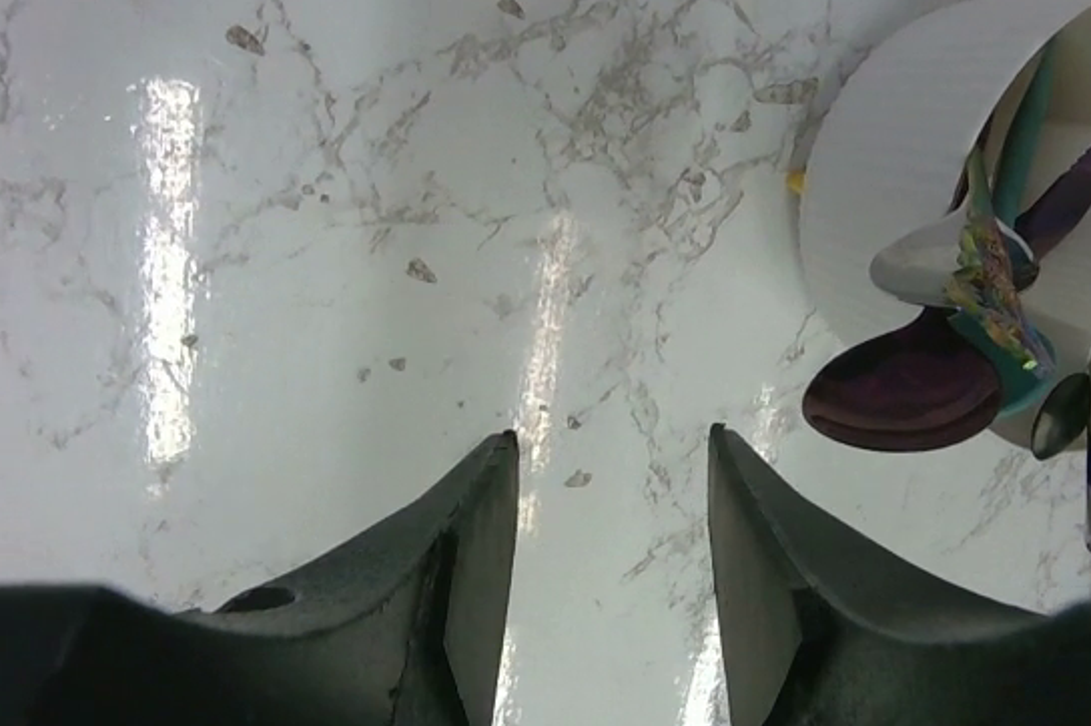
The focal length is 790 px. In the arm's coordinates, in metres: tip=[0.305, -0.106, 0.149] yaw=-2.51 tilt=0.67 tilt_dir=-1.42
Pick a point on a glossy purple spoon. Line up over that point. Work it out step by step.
Glossy purple spoon: pixel (905, 406)
Where the gripper would land: (477, 293)
Error right in the image: about 0.060 m
Error up in the image: about 0.003 m
Image right, in the arm's axes = (cos(yaw), sin(yaw)) = (cos(-2.51), sin(-2.51)) = (-0.807, -0.590)
Image up, in the arm's axes = (-sin(yaw), cos(yaw)) = (0.590, -0.807)
Move = error right * image right + error up * image up = 0.060 * (-0.807, -0.590) + 0.003 * (0.590, -0.807) = (-0.047, -0.038) m
Goal = tip + move = (0.305, -0.106) + (-0.047, -0.038) = (0.258, -0.144) m
Distance to move = sqrt((-0.047)^2 + (-0.038)^2) = 0.060 m
Already lined up (within 0.02 m)? 0.060 >= 0.02, so no
